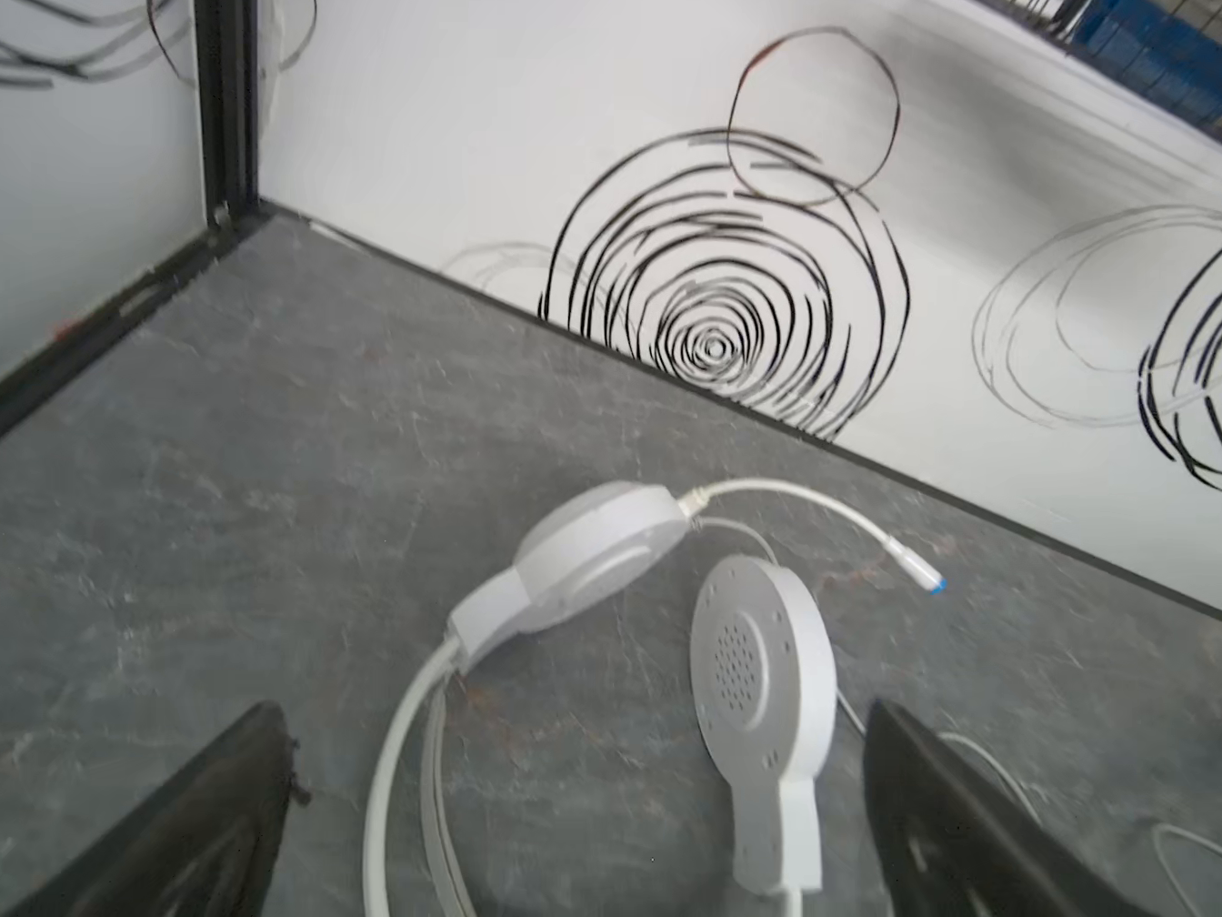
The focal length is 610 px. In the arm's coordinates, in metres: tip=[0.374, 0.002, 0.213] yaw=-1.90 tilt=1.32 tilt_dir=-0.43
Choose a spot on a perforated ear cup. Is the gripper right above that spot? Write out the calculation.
Perforated ear cup: pixel (757, 649)
Going straight down, the gripper lands: below the picture
Error right in the picture ≈ 0.145 m
Error up in the picture ≈ 0.096 m
Picture right, in the arm's axes = (cos(yaw), sin(yaw)) = (cos(-1.90), sin(-1.90)) = (-0.323, -0.946)
Picture up, in the arm's axes = (-sin(yaw), cos(yaw)) = (0.946, -0.323)
Move = error right · picture right + error up · picture up = 0.145 · (-0.323, -0.946) + 0.096 · (0.946, -0.323) = (0.044, -0.168) m
New position = tip + move = (0.374, 0.002) + (0.044, -0.168) = (0.418, -0.166) m
Length of the move = √(0.044² + (-0.168)²) = 0.174 m
Lined up (within 0.02 m)? 0.174 ≥ 0.02, so no
